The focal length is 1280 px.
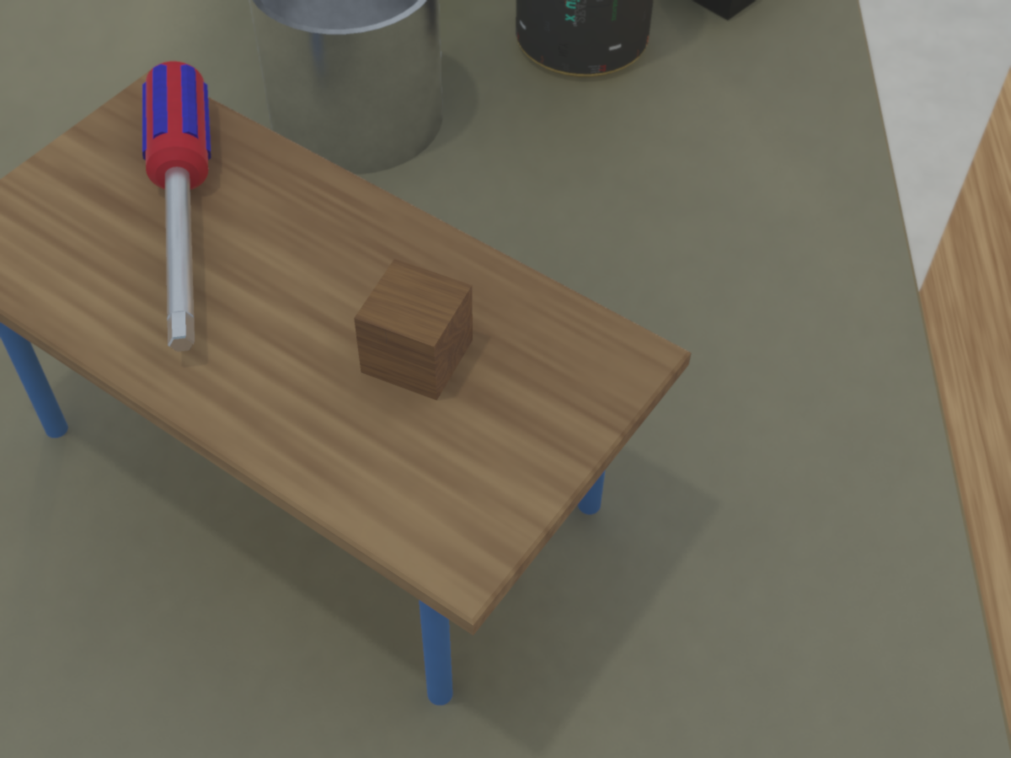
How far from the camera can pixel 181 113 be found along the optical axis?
42.8 cm

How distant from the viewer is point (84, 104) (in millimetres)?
605

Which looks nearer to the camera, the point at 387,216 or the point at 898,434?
the point at 387,216

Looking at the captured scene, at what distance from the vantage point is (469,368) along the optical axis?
39.0 cm

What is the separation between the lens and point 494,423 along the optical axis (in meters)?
0.378

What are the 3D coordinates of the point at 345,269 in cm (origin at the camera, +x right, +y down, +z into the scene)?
(-5.2, -3.5, 41.4)

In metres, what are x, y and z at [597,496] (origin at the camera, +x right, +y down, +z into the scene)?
(0.033, 0.042, 0.463)

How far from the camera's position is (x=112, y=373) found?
387mm

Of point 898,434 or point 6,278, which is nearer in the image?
point 6,278

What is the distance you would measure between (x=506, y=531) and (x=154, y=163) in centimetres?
17.3

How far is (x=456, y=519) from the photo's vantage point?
1.173 feet

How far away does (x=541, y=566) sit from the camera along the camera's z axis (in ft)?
1.502

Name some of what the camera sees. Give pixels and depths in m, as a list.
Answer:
- screwdriver (177, 173): 0.419 m

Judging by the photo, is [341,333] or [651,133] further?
[651,133]

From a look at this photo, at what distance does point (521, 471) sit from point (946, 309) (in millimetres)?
1292

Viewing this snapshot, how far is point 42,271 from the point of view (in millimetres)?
412

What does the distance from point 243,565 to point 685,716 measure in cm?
16.2

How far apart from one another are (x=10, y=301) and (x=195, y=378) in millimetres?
69
